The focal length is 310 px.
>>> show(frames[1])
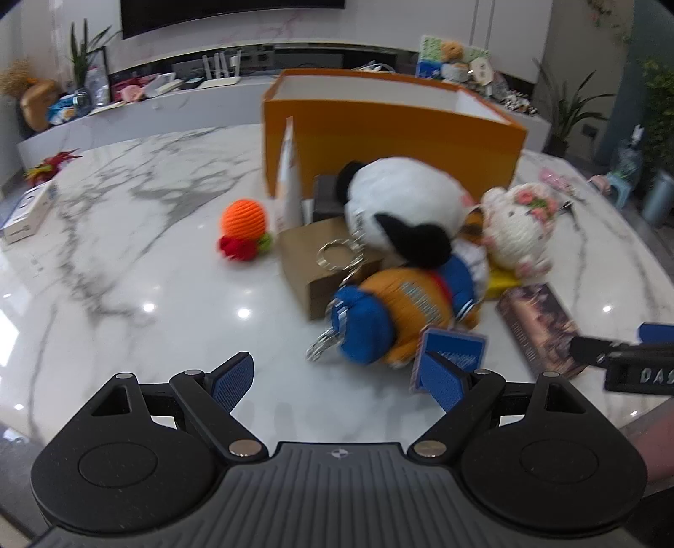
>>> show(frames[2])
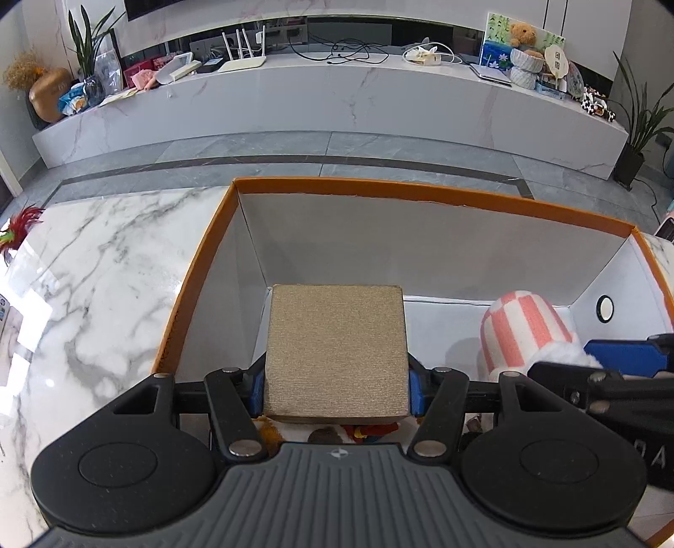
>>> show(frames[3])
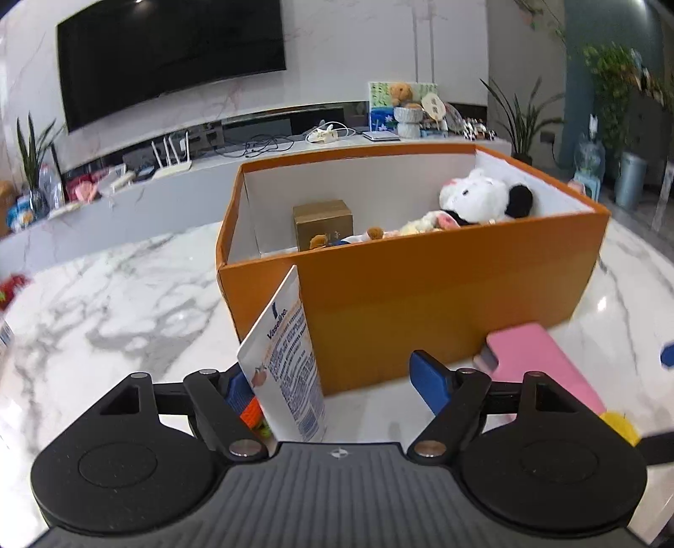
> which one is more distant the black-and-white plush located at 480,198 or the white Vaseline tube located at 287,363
The black-and-white plush.
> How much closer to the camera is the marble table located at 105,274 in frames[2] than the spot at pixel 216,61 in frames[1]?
0.947m.
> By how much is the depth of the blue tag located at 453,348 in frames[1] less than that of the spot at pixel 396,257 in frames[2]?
0.059m.
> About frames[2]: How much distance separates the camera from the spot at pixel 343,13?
0.959m.
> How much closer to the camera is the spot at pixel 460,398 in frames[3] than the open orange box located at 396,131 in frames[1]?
0.162m.
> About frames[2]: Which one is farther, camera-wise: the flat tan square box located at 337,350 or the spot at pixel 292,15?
The spot at pixel 292,15.
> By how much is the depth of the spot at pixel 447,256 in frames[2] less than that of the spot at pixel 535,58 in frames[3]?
1.136m.
